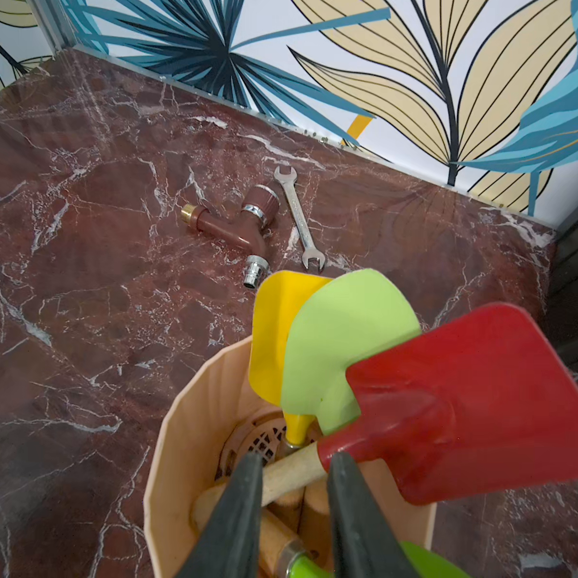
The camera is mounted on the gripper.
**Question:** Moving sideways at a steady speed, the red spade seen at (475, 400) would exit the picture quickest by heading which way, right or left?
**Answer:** right

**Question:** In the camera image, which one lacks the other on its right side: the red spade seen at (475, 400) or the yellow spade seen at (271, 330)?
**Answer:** the red spade

